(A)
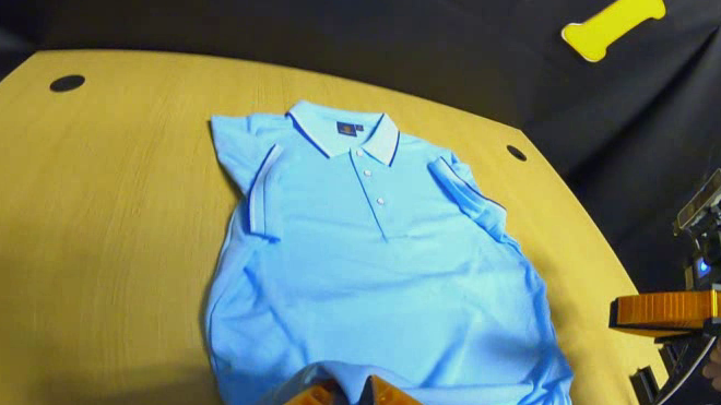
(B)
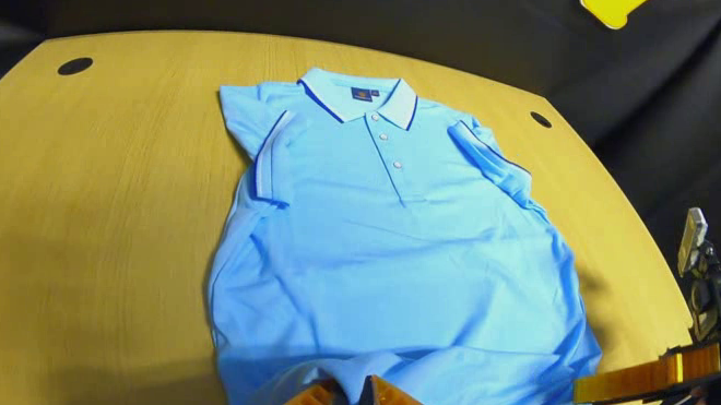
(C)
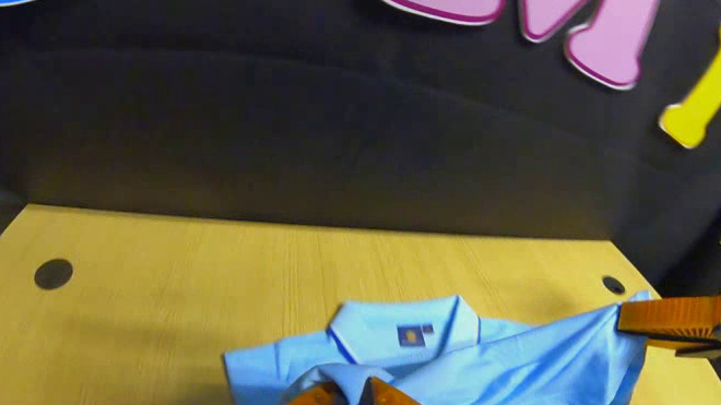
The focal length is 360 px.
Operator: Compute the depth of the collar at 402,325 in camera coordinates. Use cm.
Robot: 34.6
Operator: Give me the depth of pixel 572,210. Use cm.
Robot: 48.6
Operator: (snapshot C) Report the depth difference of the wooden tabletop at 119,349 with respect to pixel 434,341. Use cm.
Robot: -9.0
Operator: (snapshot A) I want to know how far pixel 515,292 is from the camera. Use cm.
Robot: 36.7
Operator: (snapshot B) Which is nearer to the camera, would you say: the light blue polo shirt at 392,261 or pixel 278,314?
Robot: pixel 278,314
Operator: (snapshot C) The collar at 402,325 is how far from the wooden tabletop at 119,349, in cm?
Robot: 29.2
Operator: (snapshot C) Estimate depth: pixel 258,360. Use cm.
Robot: 27.6
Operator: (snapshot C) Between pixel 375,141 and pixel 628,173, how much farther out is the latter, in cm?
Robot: 8.5
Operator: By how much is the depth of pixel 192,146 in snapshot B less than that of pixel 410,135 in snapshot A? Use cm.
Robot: 22.7
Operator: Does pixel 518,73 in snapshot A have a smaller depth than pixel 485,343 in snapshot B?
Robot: no
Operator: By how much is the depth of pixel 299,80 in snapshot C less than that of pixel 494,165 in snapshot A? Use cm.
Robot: 33.0
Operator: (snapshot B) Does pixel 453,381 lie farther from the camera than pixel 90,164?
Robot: no
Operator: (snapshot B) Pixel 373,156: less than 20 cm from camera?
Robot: no
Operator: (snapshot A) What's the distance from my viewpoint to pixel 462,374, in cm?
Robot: 26.1
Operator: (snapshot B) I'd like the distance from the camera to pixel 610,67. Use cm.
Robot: 62.8
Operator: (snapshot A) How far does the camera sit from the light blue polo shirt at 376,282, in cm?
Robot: 31.1
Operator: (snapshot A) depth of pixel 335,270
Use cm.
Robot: 30.6
